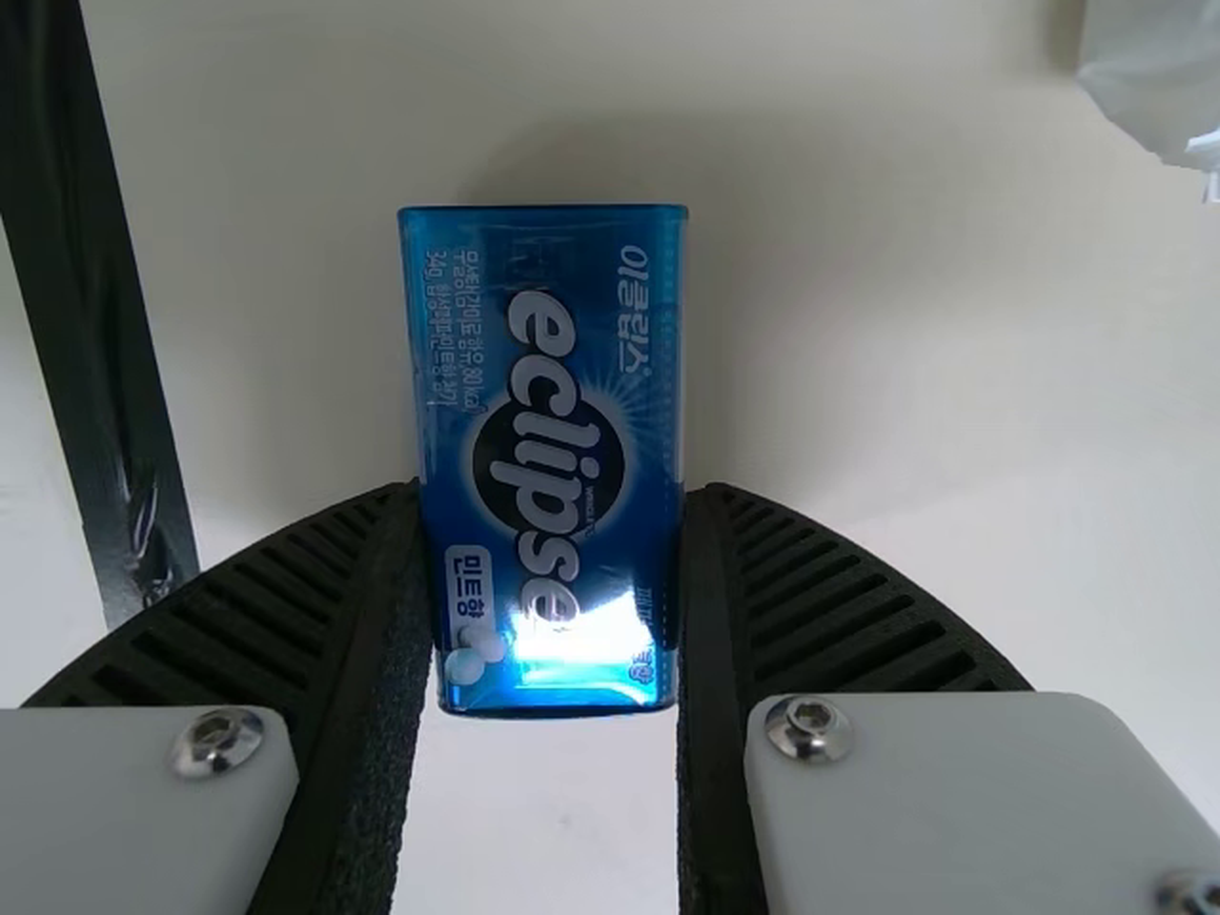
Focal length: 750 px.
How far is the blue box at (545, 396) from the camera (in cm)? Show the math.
True size ≈ 7.1 cm
Opposite edges: (542, 206), (550, 711)
Size in the image = √((550 − 542)² + (711 − 206)²) = 505 px
Distance from the camera = focal length × true size / size in the image = 750 × 7.1 / 505 = 10.5 cm
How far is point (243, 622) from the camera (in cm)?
8.2
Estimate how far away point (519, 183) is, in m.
0.121
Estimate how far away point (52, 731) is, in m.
0.062
